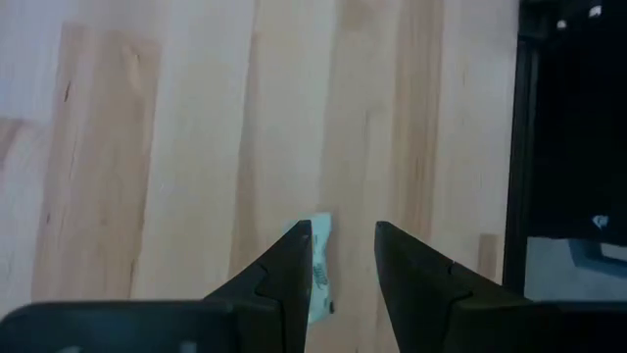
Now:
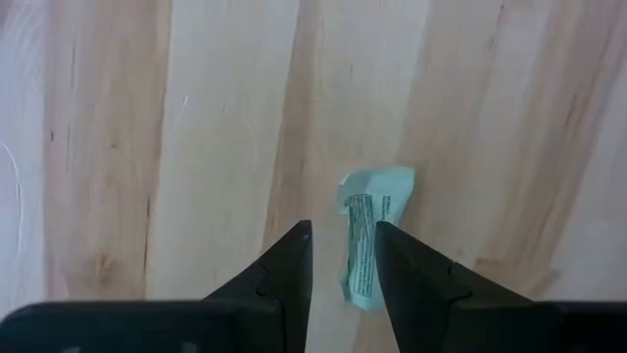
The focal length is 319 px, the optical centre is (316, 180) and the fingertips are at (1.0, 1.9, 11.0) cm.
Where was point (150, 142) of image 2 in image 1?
[134, 216]
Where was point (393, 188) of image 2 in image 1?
[318, 229]
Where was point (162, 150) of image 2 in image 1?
[144, 222]
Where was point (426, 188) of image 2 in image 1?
[339, 228]
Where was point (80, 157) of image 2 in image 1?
[73, 233]
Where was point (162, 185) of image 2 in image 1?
[144, 249]
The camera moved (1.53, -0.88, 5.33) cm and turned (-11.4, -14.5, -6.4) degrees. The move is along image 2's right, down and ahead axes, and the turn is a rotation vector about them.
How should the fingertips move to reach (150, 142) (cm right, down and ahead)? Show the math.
Match in image 1: (134, 216)
Lens distortion: small
Corrected for the turn = (134, 216) rotated by (11.4, 14.5, 6.4) degrees = (230, 137)
Parallax in x = 230 - 150 = 80 px
Pixels from centre = 230 - 316 = -86 px
Depth = (focal length × move right - pixels from centre × move ahead) / parallax = (319 × 1.53 - (-86) × 5.33) / 80 = (488.07 - (-458.38)) / 80 = 946.45 / 80 = 11.8 cm
Right of the camera = (x - centre x) × depth / focal length = (150 - 316) × 11.8 / 319 = -6.1 cm
Down from the camera = (y - centre y) × depth / focal length = (142 - 180) × 11.8 / 319 = -1.4 cm
Offset = (right, down, depth) - fingertips = (-6.1, -1.4, 11.8) - (1.0, 1.9, 11.0) = (-7.1, -3.3, 0.8) cm
Is that point where the fingertips would close? no
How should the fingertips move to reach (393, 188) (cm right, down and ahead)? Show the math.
Match in image 1: (318, 229)
Lens distortion: small
Corrected for the turn = (318, 229) rotated by (11.4, 14.5, 6.4) degrees = (398, 170)
Parallax in y = 170 - 188 = -18 px
Pixels from centre = 170 - 180 = -10 px
Depth = (focal length × move down - pixels from centre × move ahead) / parallax = (319 × (-0.88) - (-10) × 5.33) / (-18) = (-280.72 - (-53.3)) / (-18) = -227.42 / (-18) = 12.6 cm
Right of the camera = (x - centre x) × depth / focal length = (393 - 316) × 12.6 / 319 = 3.0 cm
Down from the camera = (y - centre y) × depth / focal length = (188 - 180) × 12.6 / 319 = 0.3 cm
Offset = (right, down, depth) - fingertips = (3.0, 0.3, 12.6) - (1.0, 1.9, 11.0) = (2.0, -1.6, 1.6) cm
Is that point where the fingertips would close? no
